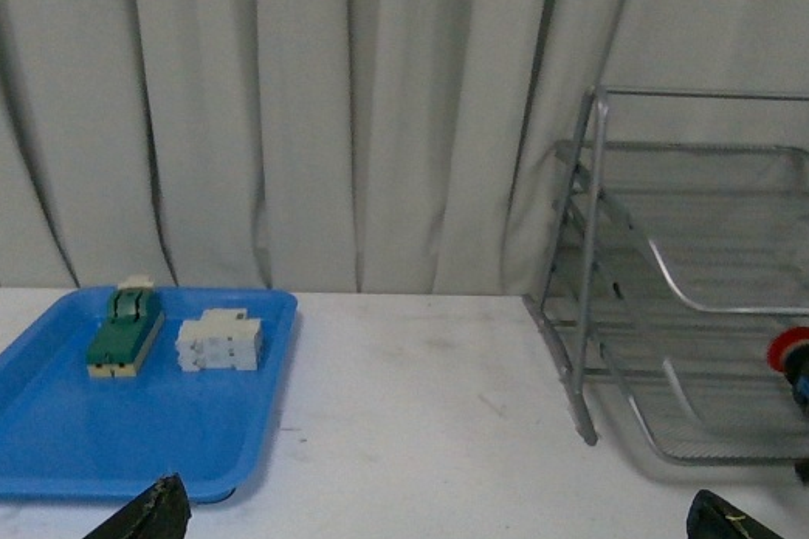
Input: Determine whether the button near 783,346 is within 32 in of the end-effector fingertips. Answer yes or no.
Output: Yes
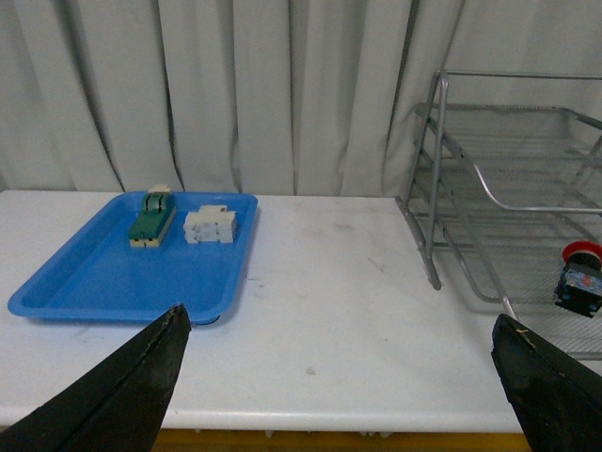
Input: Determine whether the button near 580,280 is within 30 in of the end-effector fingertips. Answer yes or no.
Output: Yes
